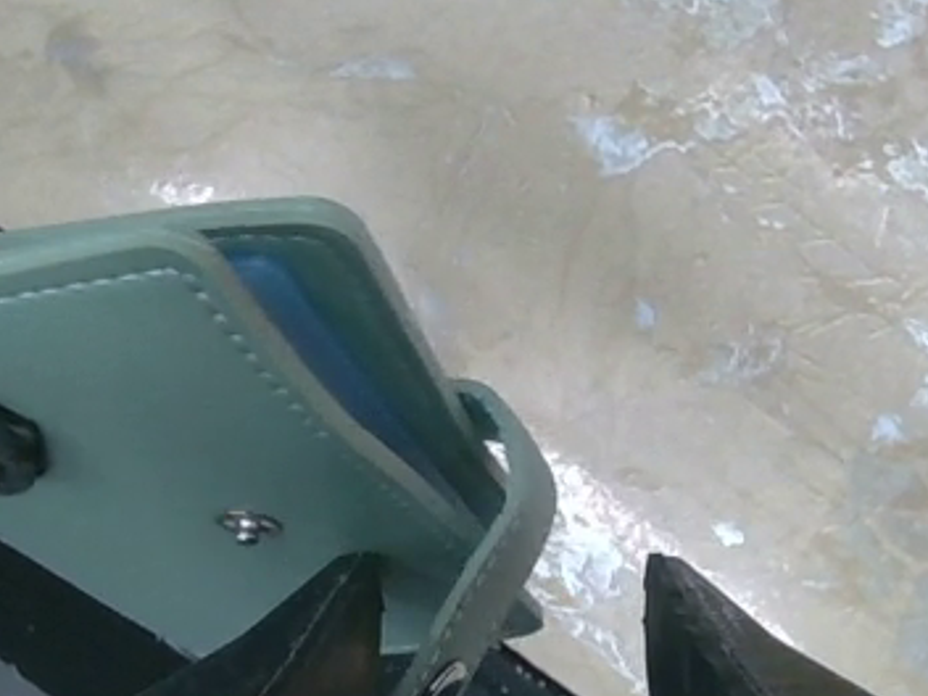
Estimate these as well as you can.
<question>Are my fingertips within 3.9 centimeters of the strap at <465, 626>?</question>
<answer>yes</answer>
